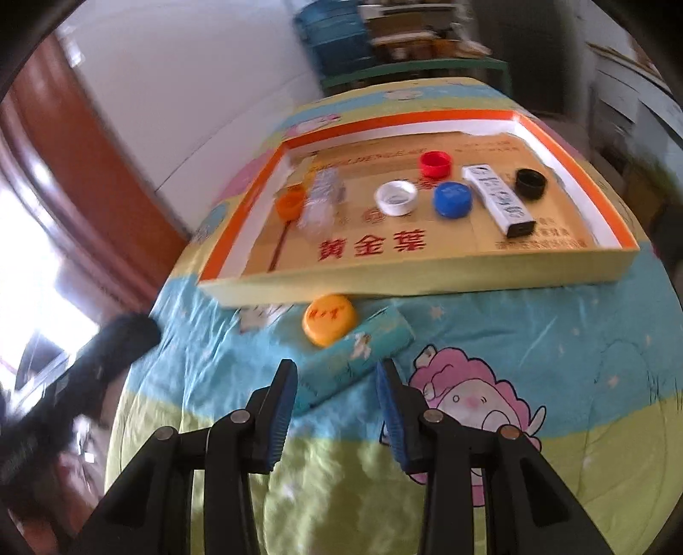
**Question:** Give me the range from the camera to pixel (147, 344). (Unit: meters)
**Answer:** About 0.095 m

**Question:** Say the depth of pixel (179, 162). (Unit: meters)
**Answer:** About 0.272 m

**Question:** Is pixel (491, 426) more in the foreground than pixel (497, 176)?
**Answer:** Yep

